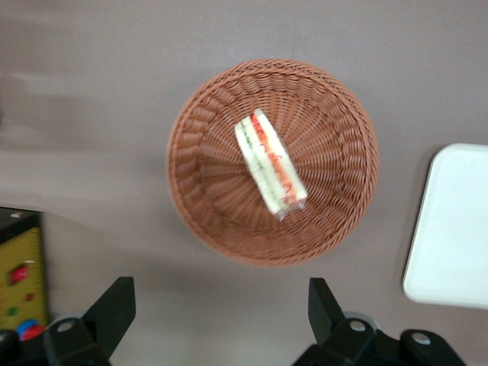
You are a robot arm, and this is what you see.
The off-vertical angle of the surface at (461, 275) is 90°.
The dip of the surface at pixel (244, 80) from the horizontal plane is 65°.
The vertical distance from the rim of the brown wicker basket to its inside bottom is 4.5 centimeters.
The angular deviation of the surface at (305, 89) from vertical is 26°.
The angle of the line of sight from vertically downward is 14°.
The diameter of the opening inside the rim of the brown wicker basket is 27.4 centimeters.
